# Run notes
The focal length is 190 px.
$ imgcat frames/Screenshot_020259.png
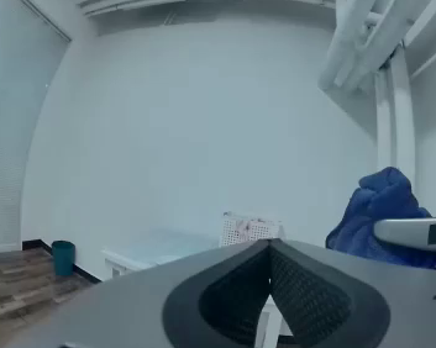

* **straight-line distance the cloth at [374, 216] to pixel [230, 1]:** 2.22 meters
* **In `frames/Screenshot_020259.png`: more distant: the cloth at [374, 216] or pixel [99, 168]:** pixel [99, 168]
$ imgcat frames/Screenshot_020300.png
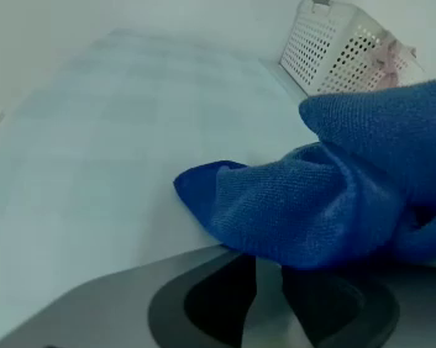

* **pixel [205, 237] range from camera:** 0.14 meters
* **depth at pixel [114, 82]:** 0.23 meters
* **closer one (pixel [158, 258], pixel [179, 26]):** pixel [158, 258]
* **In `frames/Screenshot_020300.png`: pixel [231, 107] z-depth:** 0.25 meters
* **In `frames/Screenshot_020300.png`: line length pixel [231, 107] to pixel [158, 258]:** 0.21 meters
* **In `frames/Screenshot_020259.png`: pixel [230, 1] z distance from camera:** 1.45 meters
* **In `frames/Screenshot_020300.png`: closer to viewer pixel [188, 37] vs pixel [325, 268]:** pixel [325, 268]
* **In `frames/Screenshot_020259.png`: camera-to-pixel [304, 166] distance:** 1.16 meters
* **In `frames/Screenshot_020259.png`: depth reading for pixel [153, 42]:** 1.62 meters
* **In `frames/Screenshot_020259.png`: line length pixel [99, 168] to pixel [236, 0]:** 2.08 meters
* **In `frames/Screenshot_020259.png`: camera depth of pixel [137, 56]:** 1.65 meters
